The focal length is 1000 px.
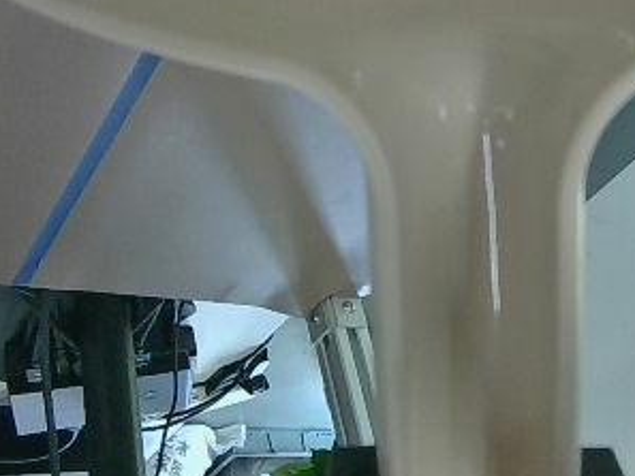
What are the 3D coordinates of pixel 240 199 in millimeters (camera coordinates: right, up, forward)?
(-45, 22, 591)

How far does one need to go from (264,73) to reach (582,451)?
71 mm

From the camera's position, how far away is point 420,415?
143 mm

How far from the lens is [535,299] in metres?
0.14

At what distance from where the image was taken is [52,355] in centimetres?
76.0

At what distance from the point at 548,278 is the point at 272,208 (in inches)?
18.57

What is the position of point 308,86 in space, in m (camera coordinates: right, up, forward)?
(-0.001, 0.021, 0.140)

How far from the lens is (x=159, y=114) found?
1.694 feet

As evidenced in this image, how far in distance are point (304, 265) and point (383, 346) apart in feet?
1.73

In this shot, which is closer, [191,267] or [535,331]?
[535,331]

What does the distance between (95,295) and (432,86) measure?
634mm

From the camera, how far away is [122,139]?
527 mm

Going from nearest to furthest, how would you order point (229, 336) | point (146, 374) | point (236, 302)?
1. point (236, 302)
2. point (146, 374)
3. point (229, 336)

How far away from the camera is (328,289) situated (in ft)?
2.29

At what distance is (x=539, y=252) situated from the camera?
139 mm

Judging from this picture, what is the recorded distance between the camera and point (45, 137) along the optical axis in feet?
1.70

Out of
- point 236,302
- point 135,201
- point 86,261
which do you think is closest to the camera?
point 135,201

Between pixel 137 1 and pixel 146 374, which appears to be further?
pixel 146 374

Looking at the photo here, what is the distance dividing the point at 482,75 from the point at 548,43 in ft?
0.04

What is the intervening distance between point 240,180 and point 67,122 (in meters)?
0.11

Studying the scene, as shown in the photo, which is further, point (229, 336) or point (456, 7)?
point (229, 336)

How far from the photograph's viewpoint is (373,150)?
0.14m

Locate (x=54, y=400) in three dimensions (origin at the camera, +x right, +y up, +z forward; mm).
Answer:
(-202, -125, 790)
